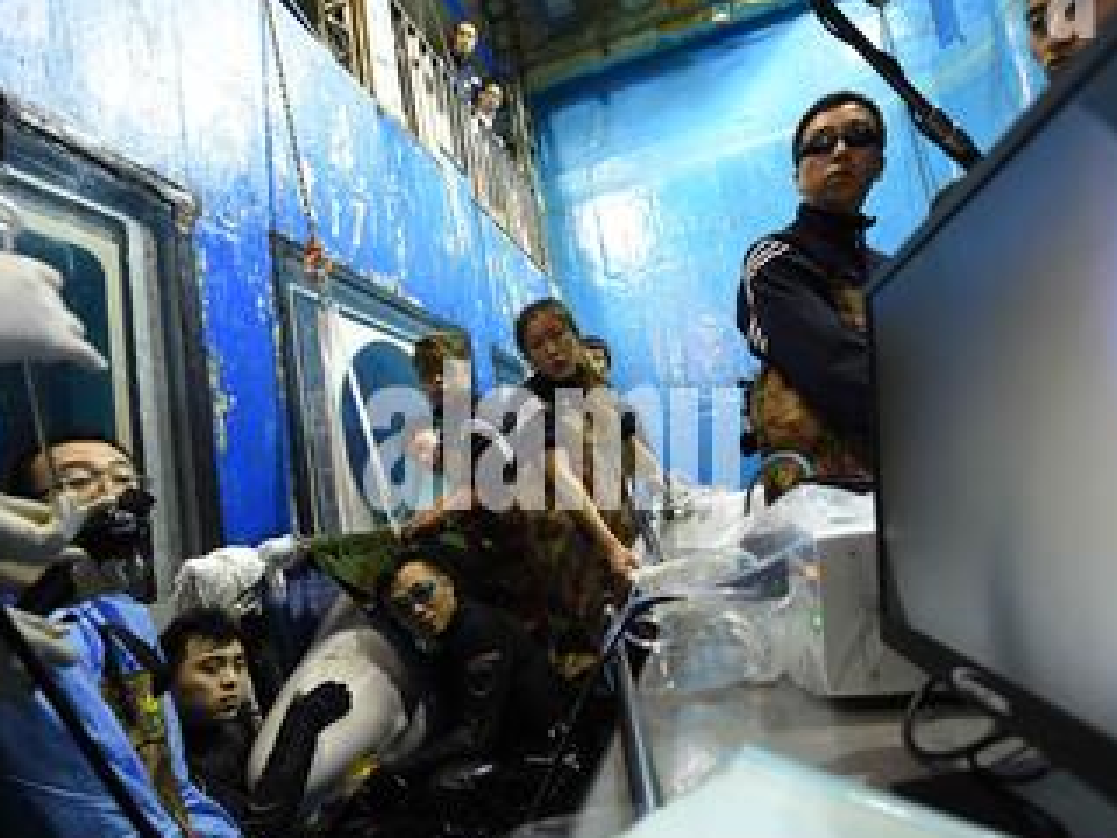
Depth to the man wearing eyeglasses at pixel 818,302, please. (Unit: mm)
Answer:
roughly 1552 mm
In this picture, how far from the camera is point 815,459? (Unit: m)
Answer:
roughly 1.599 m
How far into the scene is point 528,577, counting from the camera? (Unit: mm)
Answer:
roughly 2304 mm
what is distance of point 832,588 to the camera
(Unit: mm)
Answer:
roughly 928 mm
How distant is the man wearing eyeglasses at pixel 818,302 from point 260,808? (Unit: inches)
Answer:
roughly 57.9 in
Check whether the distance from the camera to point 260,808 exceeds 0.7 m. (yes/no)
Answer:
yes
